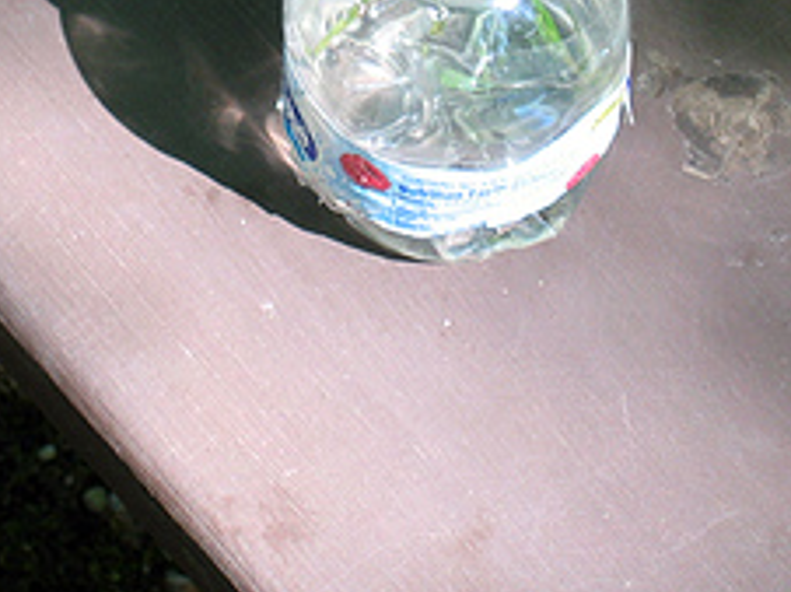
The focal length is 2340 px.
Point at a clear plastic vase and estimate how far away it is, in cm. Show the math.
Location: (460, 89)
Opposite edges: (299, 169), (628, 5)
Span in the image = √((628 − 299)² + (169 − 5)²) = 368 px
Real span ≈ 7.1 cm
Distance = focal length × real span / span in the image = 2340 × 7.1 / 368 = 45.1 cm
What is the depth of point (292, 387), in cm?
46.2
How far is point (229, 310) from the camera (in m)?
0.465
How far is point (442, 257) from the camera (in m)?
0.472
